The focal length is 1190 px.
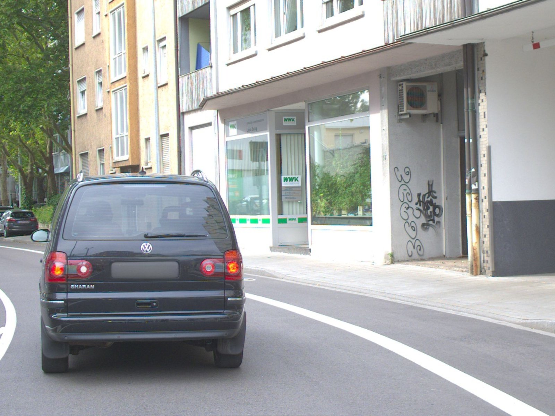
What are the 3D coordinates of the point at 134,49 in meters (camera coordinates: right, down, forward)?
(-4.87, -5.39, 40.45)

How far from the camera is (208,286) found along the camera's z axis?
9.37 metres

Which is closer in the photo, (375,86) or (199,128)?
(375,86)

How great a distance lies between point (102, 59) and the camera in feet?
152

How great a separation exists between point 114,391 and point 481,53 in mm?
11559

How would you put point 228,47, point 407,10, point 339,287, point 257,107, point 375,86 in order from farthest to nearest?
point 228,47
point 257,107
point 375,86
point 407,10
point 339,287

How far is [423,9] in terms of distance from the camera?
838 inches

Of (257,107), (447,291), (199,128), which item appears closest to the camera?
(447,291)

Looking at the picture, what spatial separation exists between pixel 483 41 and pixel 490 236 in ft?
10.4

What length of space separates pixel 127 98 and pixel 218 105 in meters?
12.3

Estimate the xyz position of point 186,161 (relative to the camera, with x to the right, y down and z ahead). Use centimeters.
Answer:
(-273, -140, 3578)

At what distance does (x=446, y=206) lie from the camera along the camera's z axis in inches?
894

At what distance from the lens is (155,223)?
30.5 feet

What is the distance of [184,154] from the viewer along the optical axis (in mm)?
35876

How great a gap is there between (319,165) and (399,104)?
404 cm

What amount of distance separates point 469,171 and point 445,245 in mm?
1491

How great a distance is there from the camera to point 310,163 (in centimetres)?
3070

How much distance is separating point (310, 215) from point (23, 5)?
81.5 ft

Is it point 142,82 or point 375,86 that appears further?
point 142,82

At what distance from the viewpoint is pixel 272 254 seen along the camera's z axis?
29.2 meters

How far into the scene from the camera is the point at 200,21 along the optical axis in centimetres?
3491

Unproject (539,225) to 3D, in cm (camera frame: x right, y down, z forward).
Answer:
(425, 28, 1934)

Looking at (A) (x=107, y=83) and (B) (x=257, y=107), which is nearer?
(B) (x=257, y=107)
